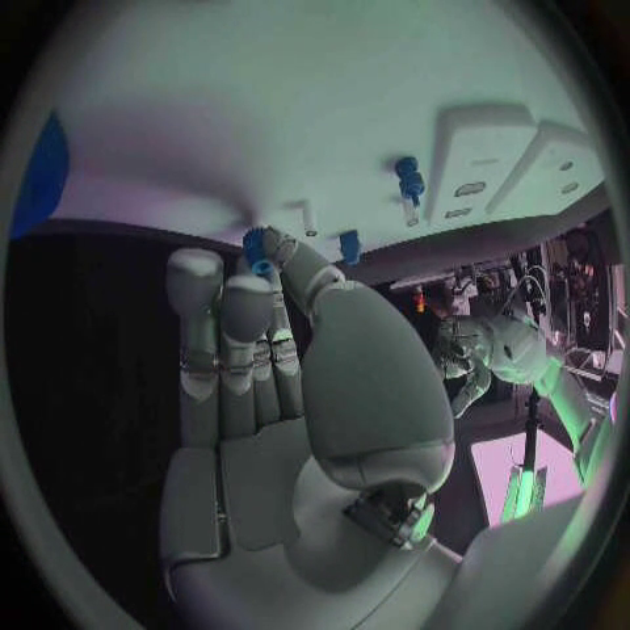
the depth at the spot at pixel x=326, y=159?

The spot at pixel x=326, y=159 sits about 7.5 cm away.

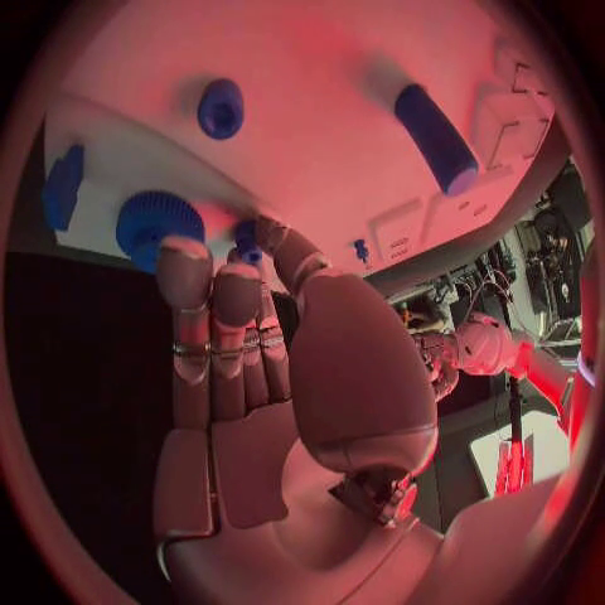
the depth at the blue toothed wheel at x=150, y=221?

The blue toothed wheel at x=150, y=221 sits about 6.6 cm away.

